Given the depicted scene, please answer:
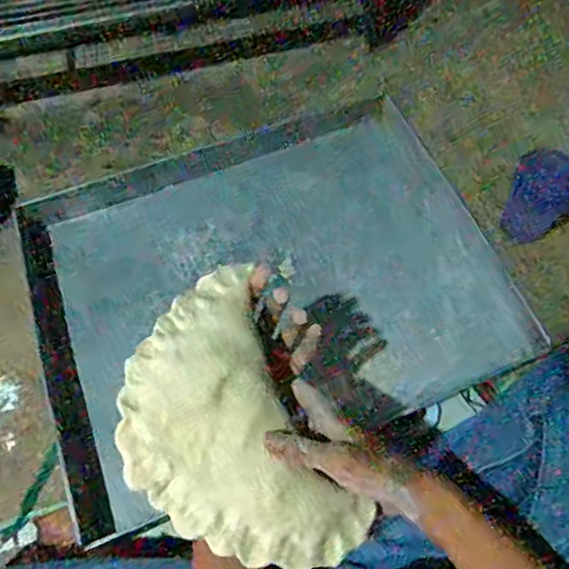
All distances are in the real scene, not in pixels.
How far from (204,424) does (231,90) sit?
461 mm

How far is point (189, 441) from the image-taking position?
419 millimetres

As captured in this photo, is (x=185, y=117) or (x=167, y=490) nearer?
(x=167, y=490)

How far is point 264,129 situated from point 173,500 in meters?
0.470

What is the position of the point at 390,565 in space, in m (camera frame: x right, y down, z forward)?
(0.086, 0.225, 0.470)

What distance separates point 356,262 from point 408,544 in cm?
34.9

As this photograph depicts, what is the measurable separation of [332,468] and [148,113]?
531 mm

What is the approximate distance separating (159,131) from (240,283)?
1.244 feet

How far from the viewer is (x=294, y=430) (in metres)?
0.421

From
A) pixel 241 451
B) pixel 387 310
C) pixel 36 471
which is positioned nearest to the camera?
pixel 241 451

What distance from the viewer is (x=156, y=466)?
0.417m

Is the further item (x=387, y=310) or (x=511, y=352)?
(x=387, y=310)

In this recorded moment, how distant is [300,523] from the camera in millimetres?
412

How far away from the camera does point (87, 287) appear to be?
0.741 meters

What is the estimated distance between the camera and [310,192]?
732 mm

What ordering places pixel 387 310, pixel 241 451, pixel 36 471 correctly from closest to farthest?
pixel 241 451
pixel 36 471
pixel 387 310

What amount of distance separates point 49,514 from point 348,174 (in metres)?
0.497

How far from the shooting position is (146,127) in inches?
29.97

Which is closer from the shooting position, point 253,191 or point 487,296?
point 487,296

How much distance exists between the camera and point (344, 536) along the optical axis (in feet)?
1.369

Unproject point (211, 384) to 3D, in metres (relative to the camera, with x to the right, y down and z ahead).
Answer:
(-0.051, 0.071, 0.422)

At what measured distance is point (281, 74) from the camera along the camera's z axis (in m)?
0.705

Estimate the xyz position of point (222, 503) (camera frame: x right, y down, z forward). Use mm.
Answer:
(-42, 152, 411)
